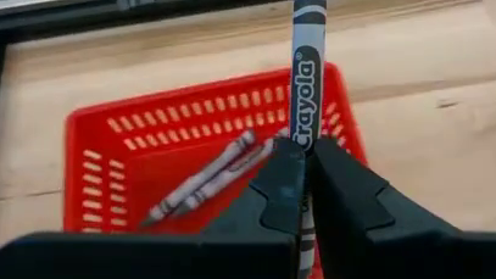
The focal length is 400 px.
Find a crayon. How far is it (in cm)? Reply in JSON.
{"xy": [237, 146], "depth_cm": 25.4}
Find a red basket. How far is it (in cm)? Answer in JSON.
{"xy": [141, 140], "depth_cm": 24.8}
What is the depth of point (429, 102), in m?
0.270
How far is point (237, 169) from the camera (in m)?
0.247
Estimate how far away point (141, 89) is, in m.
0.285
